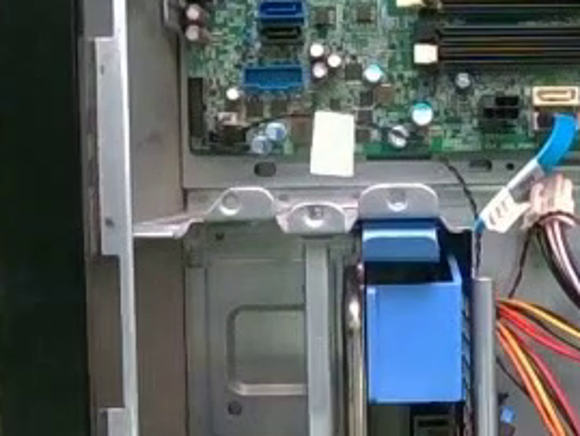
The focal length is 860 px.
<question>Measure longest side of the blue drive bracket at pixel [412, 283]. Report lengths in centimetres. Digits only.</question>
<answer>4.0</answer>
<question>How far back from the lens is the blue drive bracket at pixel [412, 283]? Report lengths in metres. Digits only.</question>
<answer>0.187</answer>
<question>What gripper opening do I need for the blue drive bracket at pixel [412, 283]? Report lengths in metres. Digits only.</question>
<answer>0.021</answer>
